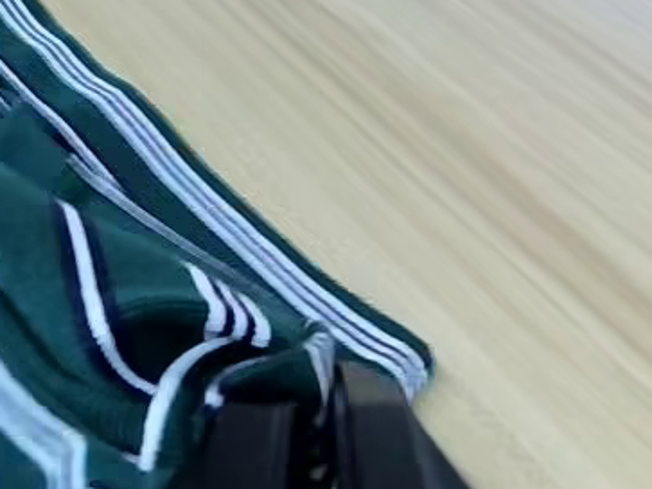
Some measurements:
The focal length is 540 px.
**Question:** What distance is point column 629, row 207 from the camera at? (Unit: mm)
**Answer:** About 214 mm

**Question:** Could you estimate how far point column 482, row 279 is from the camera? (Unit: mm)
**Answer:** About 183 mm

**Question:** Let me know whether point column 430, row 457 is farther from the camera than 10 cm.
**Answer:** No

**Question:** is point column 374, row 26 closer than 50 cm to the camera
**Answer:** Yes

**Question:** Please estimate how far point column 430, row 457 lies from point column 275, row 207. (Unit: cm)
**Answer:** About 13.2 cm

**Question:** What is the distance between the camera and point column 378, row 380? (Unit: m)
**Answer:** About 0.084 m

